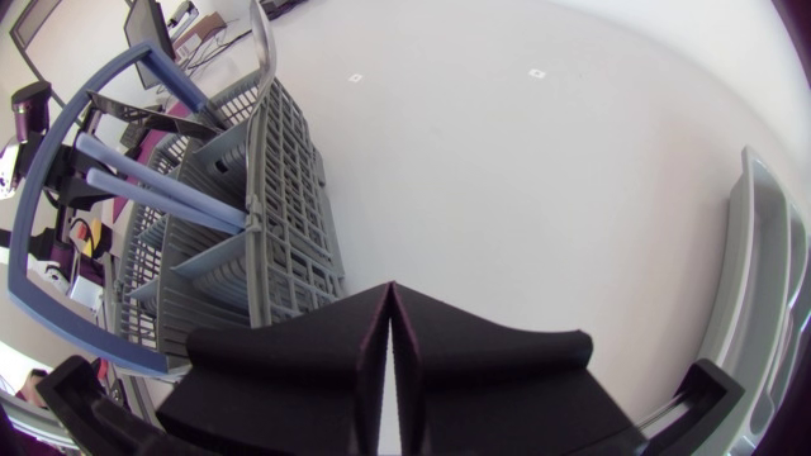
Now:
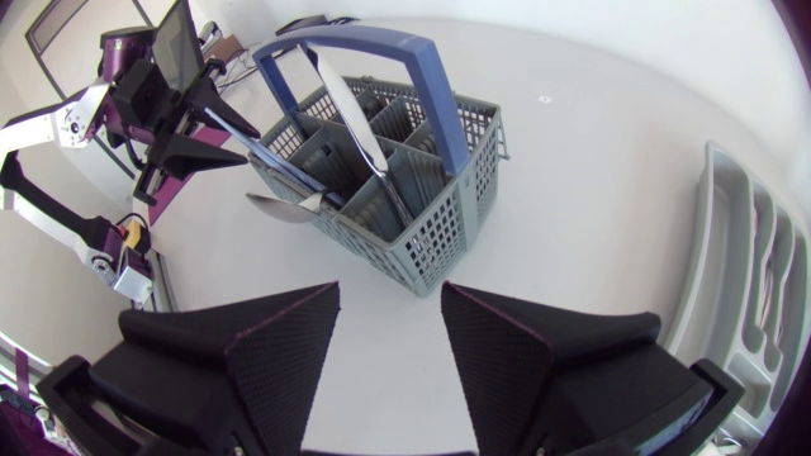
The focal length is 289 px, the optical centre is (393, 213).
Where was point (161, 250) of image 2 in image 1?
[118, 251]
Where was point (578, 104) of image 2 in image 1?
[580, 83]
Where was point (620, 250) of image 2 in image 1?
[625, 296]
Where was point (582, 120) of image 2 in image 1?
[585, 104]
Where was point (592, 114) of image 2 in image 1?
[598, 97]
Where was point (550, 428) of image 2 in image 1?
on the gripper
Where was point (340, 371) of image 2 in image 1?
hidden
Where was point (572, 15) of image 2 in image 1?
out of view
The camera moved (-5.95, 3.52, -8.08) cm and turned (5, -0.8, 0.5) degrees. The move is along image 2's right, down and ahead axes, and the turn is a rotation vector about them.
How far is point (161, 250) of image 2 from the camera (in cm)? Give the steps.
Match in image 1: (118, 251)
Lens distortion: too large to triangulate
Depth ≈ 45.0 cm
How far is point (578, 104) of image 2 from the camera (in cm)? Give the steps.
Match in image 1: (580, 83)
Lens distortion: too large to triangulate
Depth ≈ 35.0 cm
